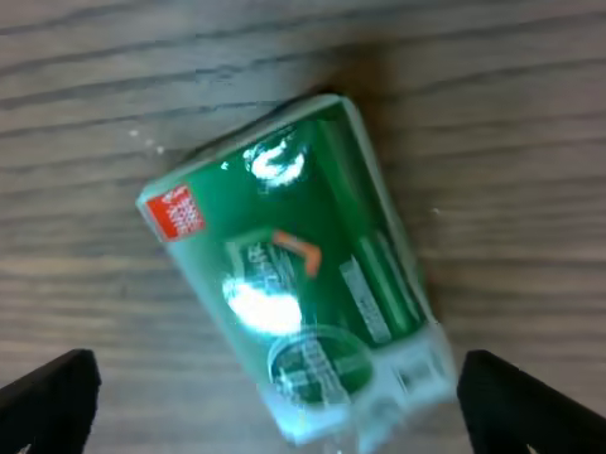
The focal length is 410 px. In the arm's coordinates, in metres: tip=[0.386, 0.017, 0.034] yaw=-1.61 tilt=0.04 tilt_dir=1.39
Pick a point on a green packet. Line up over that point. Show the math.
Green packet: pixel (297, 278)
Spot straight below the gripper: (274, 343)
Error right in the image: about 0.005 m
Error up in the image: about 0.019 m
Image right, in the arm's axes = (cos(yaw), sin(yaw)) = (cos(-1.61), sin(-1.61)) = (-0.039, -0.999)
Image up, in the arm's axes = (-sin(yaw), cos(yaw)) = (0.999, -0.039)
Move = error right * image right + error up * image up = 0.005 * (-0.039, -0.999) + 0.019 * (0.999, -0.039) = (0.019, -0.006) m
Goal = tip + move = (0.386, 0.017) + (0.019, -0.006) = (0.405, 0.011) m
Distance to move = sqrt(0.019^2 + (-0.006)^2) = 0.01992 m
Lined up to begin with (within 0.02 m)? 0.01992 < 0.02, so yes
